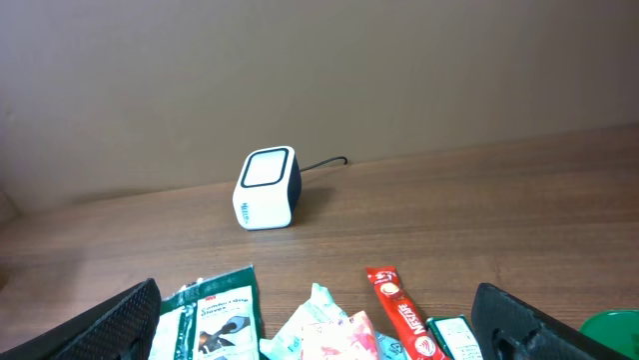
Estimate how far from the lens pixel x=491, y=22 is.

Approximately 19.2 in.

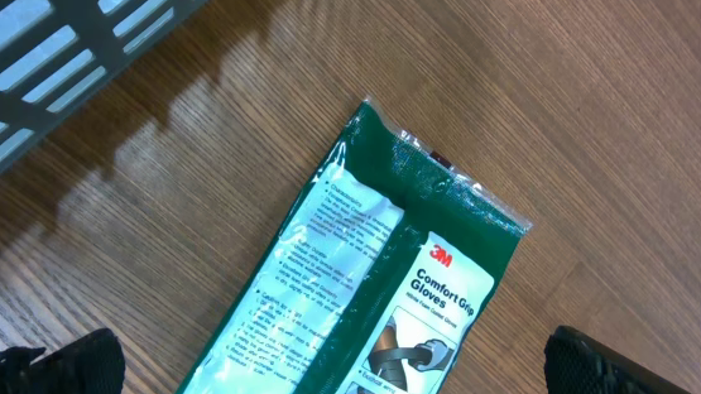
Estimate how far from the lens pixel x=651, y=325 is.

Approximately 11.8 in.

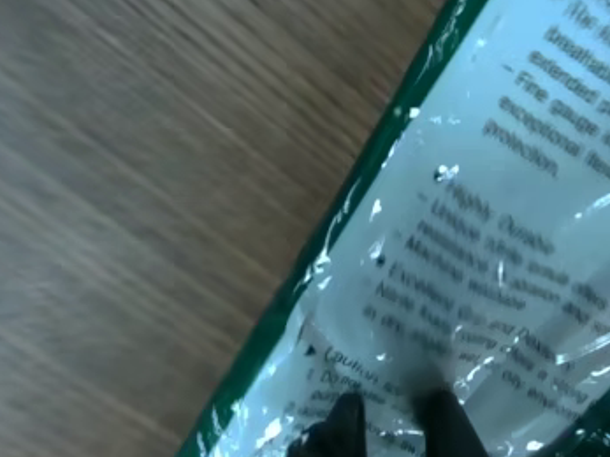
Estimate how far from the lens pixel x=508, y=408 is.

Approximately 3.4 in.

